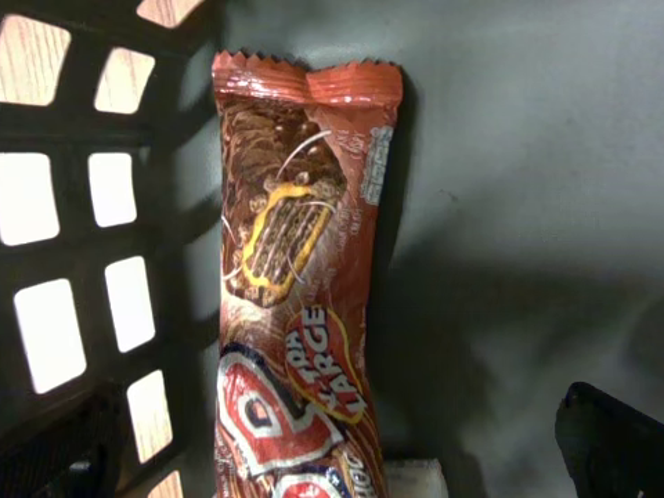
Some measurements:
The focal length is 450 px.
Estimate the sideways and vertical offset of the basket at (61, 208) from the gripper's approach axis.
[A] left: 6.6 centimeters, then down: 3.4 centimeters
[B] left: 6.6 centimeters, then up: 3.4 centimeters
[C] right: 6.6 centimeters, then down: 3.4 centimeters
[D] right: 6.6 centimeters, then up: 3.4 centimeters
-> B
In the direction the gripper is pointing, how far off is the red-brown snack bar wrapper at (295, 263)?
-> 2.2 centimeters
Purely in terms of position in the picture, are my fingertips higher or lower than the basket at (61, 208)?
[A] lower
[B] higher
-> A
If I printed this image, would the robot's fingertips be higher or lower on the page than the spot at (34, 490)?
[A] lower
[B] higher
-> B
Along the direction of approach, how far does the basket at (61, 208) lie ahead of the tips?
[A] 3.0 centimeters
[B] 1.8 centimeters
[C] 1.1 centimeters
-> A
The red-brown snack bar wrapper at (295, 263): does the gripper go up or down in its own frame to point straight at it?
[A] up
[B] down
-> A
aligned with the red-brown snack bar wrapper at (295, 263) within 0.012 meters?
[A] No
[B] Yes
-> A
